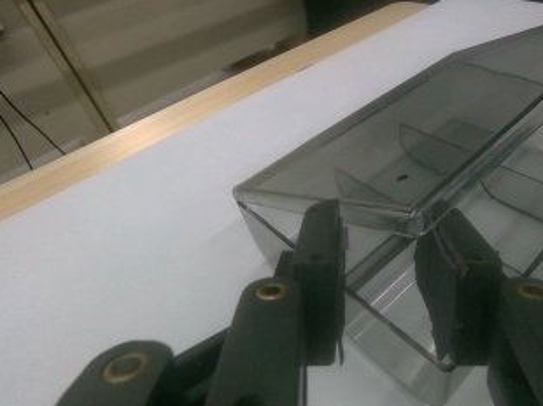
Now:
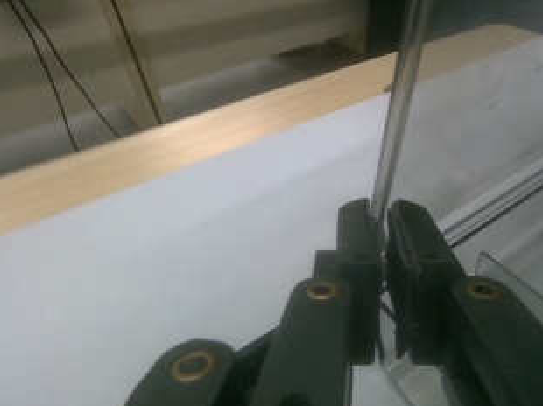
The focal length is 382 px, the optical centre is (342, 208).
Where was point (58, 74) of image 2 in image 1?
[13, 119]
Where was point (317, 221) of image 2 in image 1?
[230, 180]
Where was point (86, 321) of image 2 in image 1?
[50, 280]
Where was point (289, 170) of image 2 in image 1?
[208, 148]
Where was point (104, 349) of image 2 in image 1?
[66, 294]
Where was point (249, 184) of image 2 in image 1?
[175, 164]
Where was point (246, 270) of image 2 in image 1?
[173, 224]
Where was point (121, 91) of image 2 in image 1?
[80, 126]
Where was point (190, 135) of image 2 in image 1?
[129, 140]
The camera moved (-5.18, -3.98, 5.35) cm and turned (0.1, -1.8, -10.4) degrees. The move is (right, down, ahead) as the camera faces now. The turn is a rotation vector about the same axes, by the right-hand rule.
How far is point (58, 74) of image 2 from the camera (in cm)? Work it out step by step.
Match in image 1: (13, 119)
Lens distortion: small
With the camera's turn undone = (13, 119) rotated by (-0.1, 1.8, 10.4) degrees = (54, 67)
Parallax in y = 67 - 74 = -7 px, too small to triangulate
Estimated depth: about 107.4 cm
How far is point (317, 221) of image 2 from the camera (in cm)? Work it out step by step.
Match in image 1: (230, 180)
Lens distortion: small
With the camera's turn undone = (230, 180) rotated by (-0.1, 1.8, 10.4) degrees = (250, 162)
Parallax in x = 250 - 317 = -67 px
Pixels from centre = 250 - 342 = -92 px
Depth = (focal length * move right - pixels from centre * move ahead) / parallax = (382 * (-5.18) - (-92) * 5.35) / (-67) = (-1978.76 - (-492.2)) / (-67) = -1486.56 / (-67) = 22.2 cm
